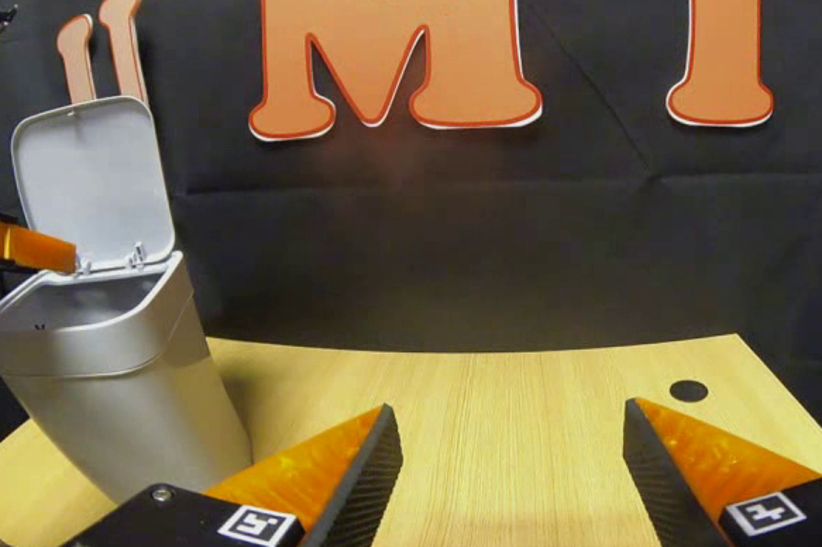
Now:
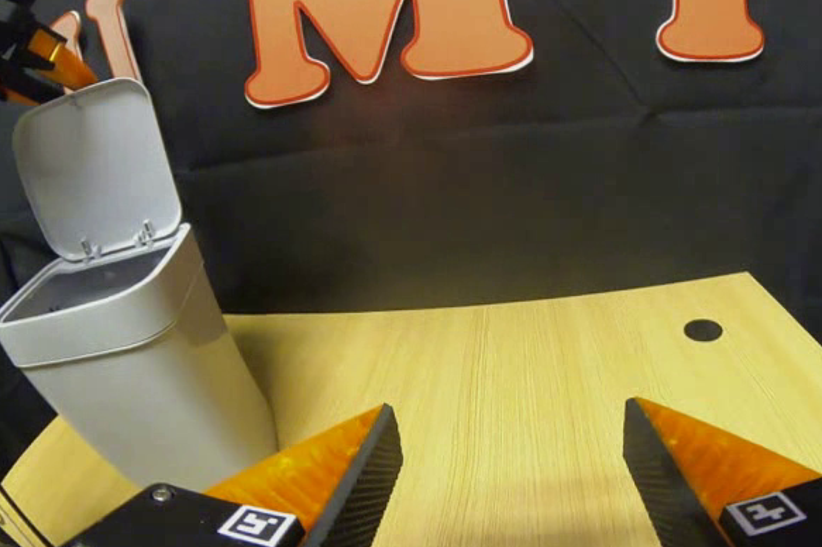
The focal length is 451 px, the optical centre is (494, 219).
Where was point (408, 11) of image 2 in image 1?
[420, 55]
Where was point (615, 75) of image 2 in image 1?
[621, 135]
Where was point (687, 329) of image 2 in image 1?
[673, 388]
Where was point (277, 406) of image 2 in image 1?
[255, 437]
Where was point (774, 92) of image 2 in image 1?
[780, 156]
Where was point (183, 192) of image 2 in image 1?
[178, 216]
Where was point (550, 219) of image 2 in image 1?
[544, 273]
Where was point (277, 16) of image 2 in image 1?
[287, 47]
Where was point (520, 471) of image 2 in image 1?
[494, 521]
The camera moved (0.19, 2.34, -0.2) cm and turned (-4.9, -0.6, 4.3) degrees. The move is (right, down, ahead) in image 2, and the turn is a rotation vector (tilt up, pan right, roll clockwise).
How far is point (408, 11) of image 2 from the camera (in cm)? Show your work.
Match in image 1: (420, 55)
Lens distortion: too large to triangulate
Depth by eye ≈ 41.5 cm
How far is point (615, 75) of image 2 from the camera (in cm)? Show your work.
Match in image 1: (621, 135)
Lens distortion: too large to triangulate
Depth by eye ≈ 45.7 cm
